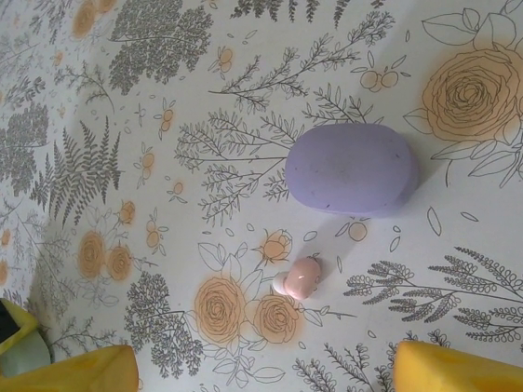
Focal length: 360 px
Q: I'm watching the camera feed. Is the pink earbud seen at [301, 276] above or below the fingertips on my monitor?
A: Above.
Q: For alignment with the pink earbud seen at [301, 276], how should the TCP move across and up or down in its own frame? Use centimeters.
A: Right: 1.9cm, down: 2.7cm.
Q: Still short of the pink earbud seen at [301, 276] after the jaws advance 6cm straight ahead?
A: Yes.
